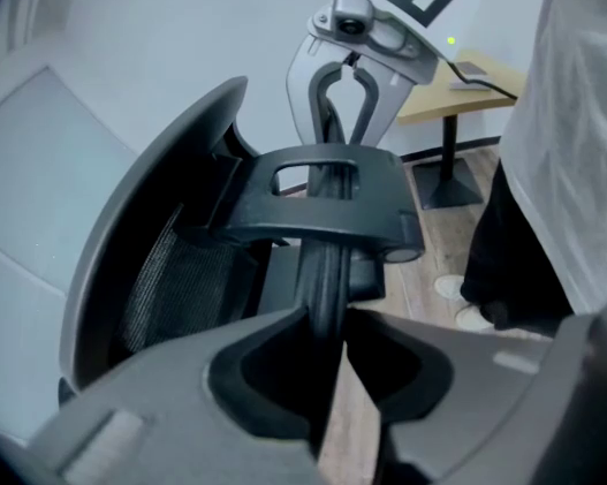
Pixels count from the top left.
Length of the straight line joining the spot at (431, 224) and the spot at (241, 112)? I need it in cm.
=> roughly 145.7cm
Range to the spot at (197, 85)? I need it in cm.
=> roughly 77.3cm
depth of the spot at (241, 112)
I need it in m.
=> roughly 0.968m
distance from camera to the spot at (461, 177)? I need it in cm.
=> roughly 87.3cm
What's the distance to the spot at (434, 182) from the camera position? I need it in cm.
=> roughly 97.3cm
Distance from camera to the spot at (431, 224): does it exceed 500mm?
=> yes
